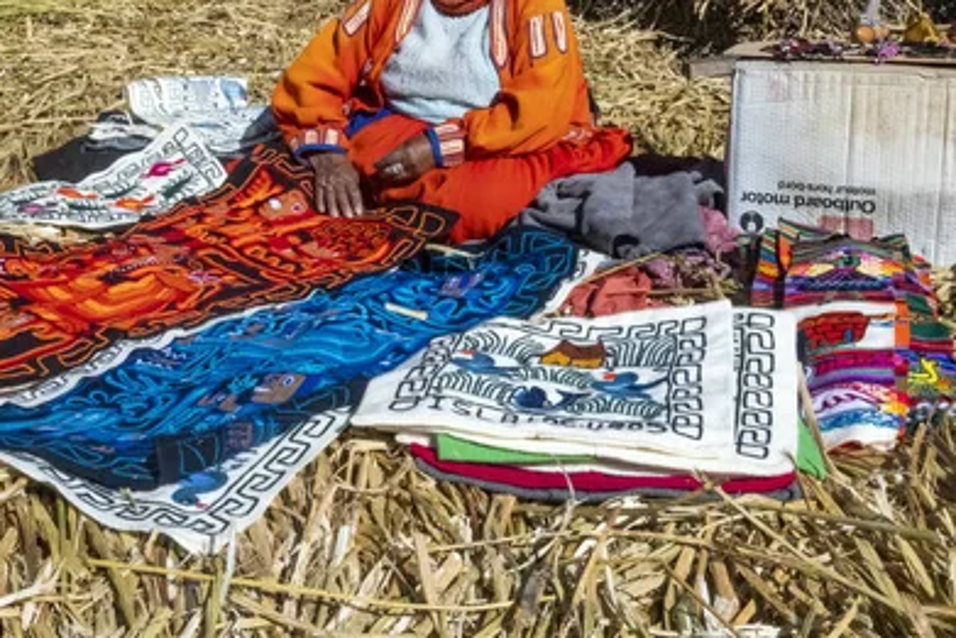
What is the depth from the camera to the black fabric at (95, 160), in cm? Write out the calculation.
Opposite edges: (30, 168), (145, 144)
Physical size across the view: about 35.0 cm
Size in the image = sqrt((145 - 30)^2 + (168 - 144)^2) = 117 px
Focal length: about 1430 px
Distance from the camera = focal length * physical size / size in the image = 1430 * 35.0 / 117 = 427.8 cm
